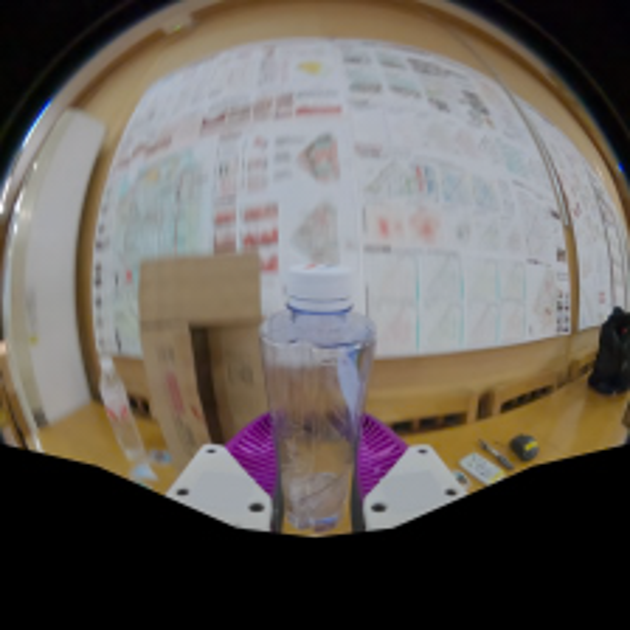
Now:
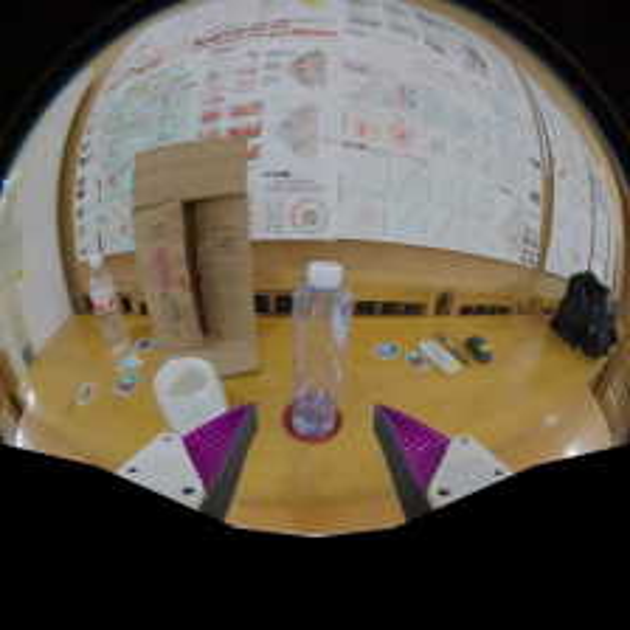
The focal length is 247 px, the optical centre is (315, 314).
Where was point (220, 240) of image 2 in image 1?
[236, 368]
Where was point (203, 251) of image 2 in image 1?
[219, 379]
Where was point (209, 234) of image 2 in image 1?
[224, 360]
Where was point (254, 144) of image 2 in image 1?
[272, 255]
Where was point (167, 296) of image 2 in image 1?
[180, 421]
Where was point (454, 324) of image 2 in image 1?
[496, 426]
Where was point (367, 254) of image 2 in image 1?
[401, 370]
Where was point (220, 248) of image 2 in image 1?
[237, 378]
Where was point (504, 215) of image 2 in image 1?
[537, 289]
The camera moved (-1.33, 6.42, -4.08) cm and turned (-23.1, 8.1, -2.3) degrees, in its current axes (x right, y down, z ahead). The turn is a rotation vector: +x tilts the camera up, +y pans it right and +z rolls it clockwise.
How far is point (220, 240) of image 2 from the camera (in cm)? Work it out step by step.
Match in image 1: (236, 368)
Lens distortion: too large to triangulate
Depth by eye ≈ 41.1 cm
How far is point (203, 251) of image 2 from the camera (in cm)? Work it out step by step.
Match in image 1: (219, 379)
Lens distortion: too large to triangulate
Depth by eye ≈ 42.1 cm
